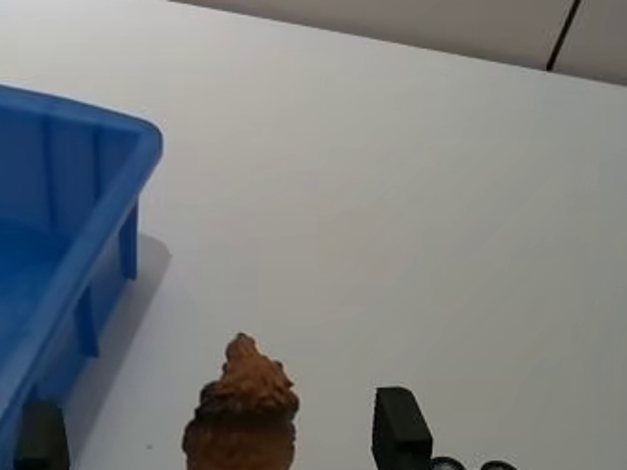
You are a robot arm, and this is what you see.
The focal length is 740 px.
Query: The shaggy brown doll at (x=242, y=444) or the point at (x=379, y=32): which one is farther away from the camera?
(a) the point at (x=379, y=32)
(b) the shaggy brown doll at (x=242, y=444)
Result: a
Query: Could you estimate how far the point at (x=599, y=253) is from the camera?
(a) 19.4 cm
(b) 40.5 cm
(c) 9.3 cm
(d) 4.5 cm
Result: b
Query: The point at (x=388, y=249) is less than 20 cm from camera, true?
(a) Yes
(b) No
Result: b
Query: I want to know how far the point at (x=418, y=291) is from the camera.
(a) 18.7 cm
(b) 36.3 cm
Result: b
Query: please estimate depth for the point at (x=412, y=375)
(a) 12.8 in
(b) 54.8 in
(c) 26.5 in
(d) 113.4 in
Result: a
